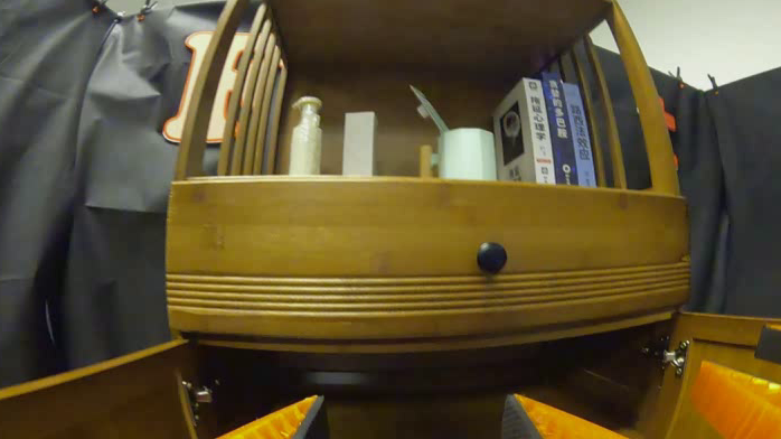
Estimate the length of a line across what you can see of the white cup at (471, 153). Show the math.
True span ~ 7.9 cm
Edges: (435, 153), (495, 153)
Span in pixels = 495 - 435 = 60 px
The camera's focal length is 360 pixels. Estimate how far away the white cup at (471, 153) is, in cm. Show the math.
Depth = focal length * true span / span in pixels = 360 * 7.9 / 60 = 47.4 cm
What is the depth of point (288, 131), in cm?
64.0
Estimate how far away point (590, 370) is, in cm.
51.0
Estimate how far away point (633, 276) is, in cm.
31.9
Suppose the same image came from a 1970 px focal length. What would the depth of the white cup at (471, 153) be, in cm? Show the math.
Depth = focal length * true span / span in pixels = 1970 * 7.9 / 60 = 259.4 cm
